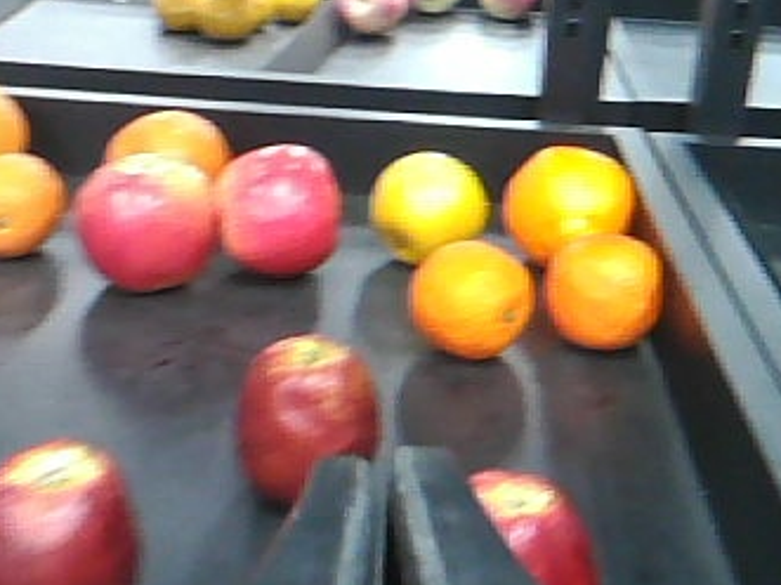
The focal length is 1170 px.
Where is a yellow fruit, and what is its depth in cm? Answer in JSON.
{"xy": [432, 201], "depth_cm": 82.8}
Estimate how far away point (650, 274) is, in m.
0.727
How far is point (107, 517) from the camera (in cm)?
44.7
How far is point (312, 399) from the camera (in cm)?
54.4
